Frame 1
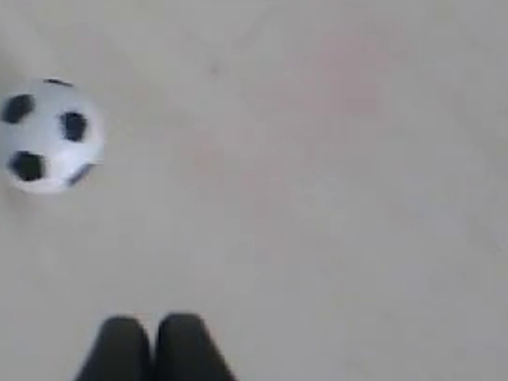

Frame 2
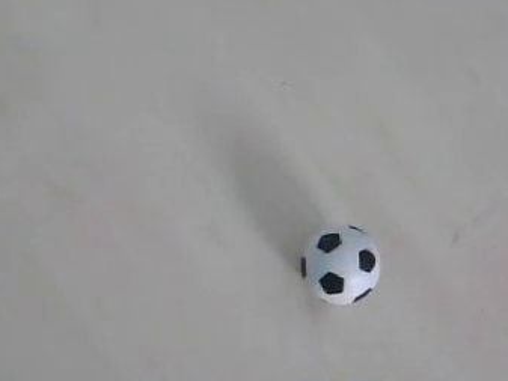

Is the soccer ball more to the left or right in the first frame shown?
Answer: left
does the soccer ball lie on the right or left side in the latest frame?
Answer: right
